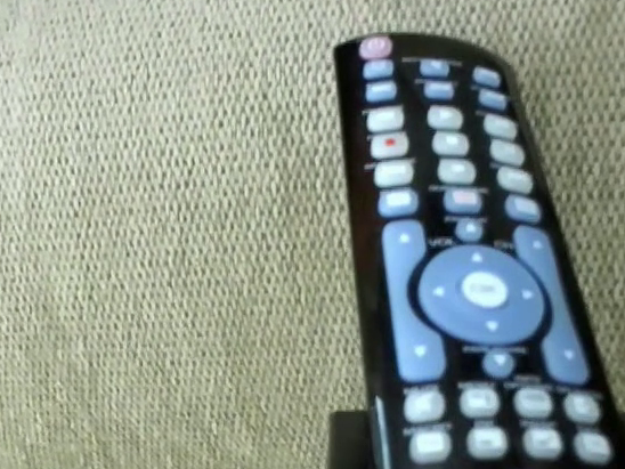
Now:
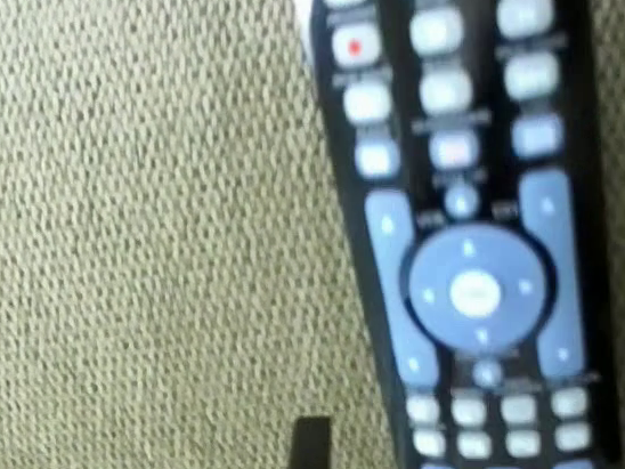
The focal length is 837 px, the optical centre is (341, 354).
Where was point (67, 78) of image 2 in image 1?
[169, 156]
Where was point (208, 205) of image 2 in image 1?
[271, 261]
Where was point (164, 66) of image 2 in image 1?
[243, 156]
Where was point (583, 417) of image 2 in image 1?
moved
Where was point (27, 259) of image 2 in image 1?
[133, 287]
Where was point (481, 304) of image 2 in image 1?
moved
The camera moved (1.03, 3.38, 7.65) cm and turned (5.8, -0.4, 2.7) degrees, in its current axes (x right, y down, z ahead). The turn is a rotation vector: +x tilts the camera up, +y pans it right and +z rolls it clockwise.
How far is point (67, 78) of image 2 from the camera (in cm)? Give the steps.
In image 1: (169, 156)
Lens distortion: small
With the camera's turn undone = (169, 156) rotated by (-5.8, 0.4, -2.7) degrees = (171, 252)
Parallax in y = 252 - 78 = 174 px
Pixels from centre = 252 - 354 = -102 px
Depth = (focal length · move down - pixels from centre · move ahead) / parallax = (837 · 3.38 - (-102) · 7.65) / 174 = (2829.06 - (-780.3)) / 174 = 3609.36 / 174 = 20.7 cm
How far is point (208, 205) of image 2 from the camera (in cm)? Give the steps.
In image 1: (271, 261)
Lens distortion: small
With the camera's turn undone = (271, 261) rotated by (-5.8, 0.4, -2.7) degrees = (275, 349)
Parallax in y = 349 - 205 = 144 px
Pixels from centre = 349 - 354 = -5 px
Depth = (focal length · move down - pixels from centre · move ahead) / parallax = (837 · 3.38 - (-5) · 7.65) / 144 = (2829.06 - (-38.25)) / 144 = 2867.31 / 144 = 19.9 cm
